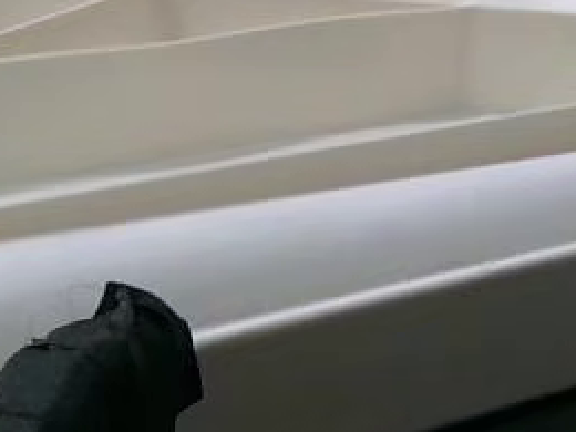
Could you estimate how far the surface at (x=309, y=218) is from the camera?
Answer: 0.172 meters
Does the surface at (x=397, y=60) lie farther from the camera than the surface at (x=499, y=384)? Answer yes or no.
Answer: yes
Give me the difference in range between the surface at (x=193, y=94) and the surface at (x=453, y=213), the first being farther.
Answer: 0.085 meters
